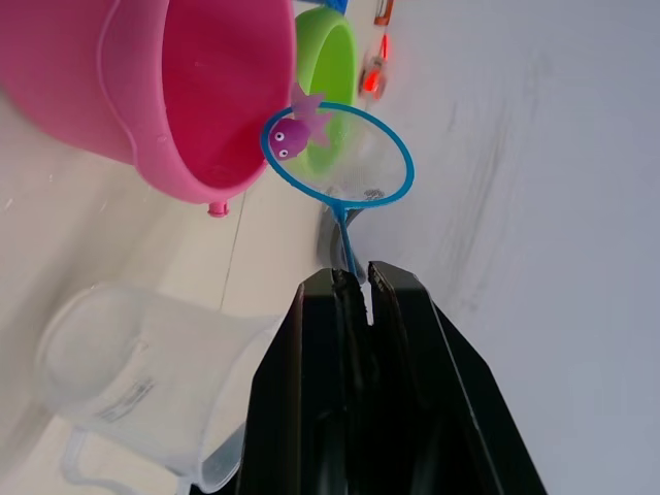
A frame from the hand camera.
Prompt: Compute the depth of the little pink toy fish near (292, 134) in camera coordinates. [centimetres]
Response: 18.4 cm

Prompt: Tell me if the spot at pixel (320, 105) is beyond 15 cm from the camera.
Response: yes

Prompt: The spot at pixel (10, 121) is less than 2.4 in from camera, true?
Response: no

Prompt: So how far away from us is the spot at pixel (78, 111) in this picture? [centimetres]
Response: 14.0 cm

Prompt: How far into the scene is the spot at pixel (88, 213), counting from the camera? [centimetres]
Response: 20.6 cm

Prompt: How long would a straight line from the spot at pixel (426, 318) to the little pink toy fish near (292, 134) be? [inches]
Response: 5.3 in

